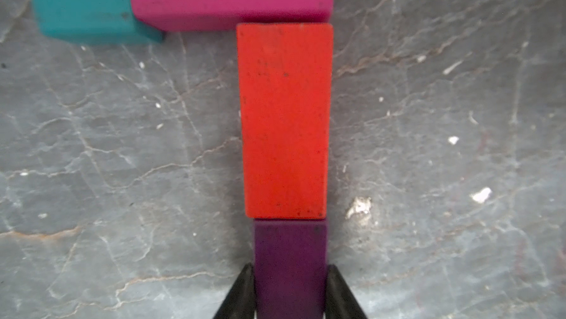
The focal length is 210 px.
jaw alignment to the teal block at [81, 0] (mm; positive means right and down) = [-65, -97]
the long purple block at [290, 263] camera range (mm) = 80
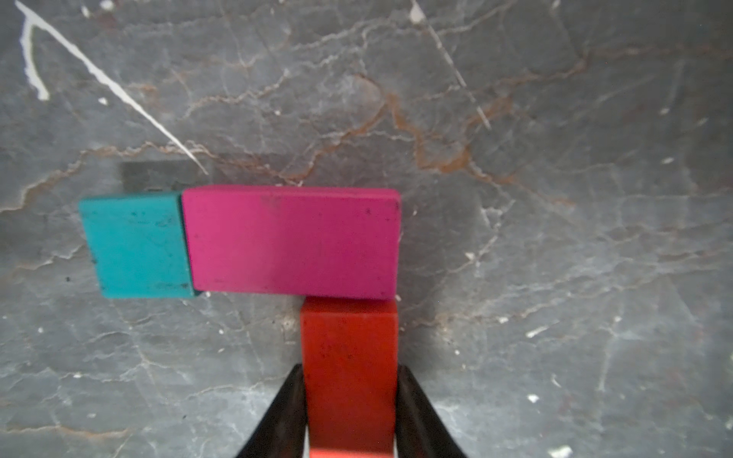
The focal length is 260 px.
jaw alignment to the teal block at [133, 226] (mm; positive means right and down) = [-64, -55]
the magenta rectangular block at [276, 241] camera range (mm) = 71
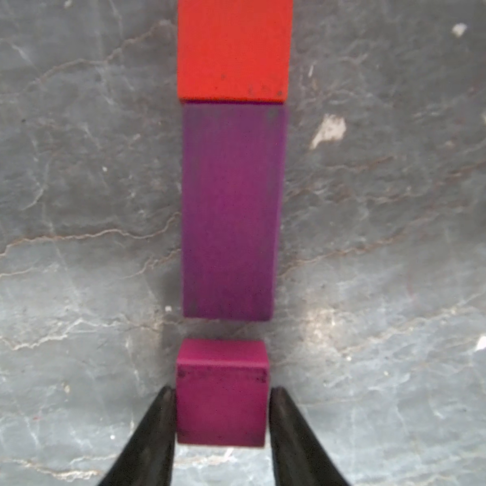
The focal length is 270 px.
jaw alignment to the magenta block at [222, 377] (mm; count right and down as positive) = [-3, -13]
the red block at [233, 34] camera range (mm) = 69
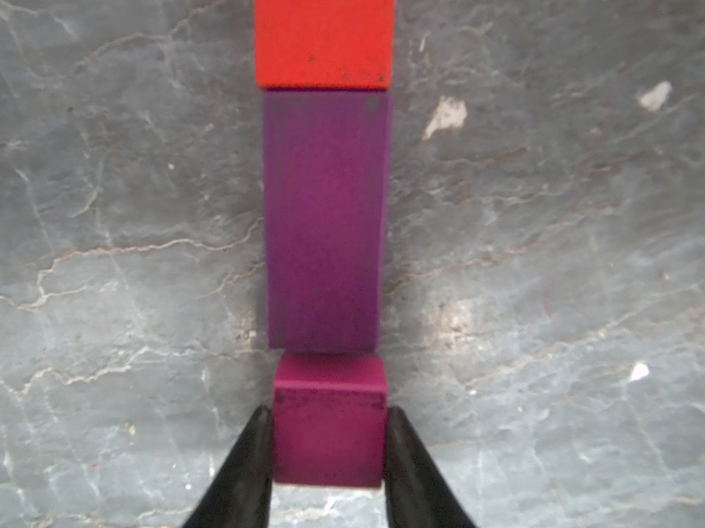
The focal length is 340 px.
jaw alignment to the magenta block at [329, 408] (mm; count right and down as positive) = [-2, -15]
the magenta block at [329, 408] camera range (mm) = 81
